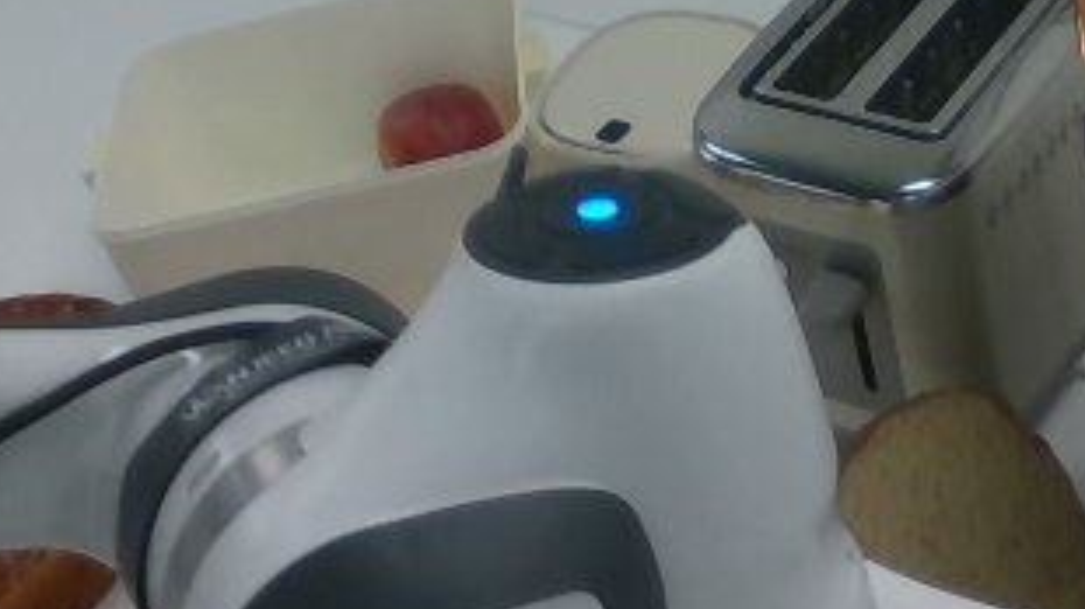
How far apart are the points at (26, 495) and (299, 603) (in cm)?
12.0
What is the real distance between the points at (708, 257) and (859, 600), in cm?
11.6
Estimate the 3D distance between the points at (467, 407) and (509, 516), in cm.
2.7
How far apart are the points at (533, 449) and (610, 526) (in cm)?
2.6
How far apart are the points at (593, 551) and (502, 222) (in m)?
0.083
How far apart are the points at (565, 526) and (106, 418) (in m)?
0.147
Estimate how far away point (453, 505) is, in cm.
49.5
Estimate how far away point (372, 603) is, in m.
0.481
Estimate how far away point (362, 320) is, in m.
0.600
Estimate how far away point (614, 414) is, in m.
0.503
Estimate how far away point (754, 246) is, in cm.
52.6
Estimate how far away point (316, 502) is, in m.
0.497
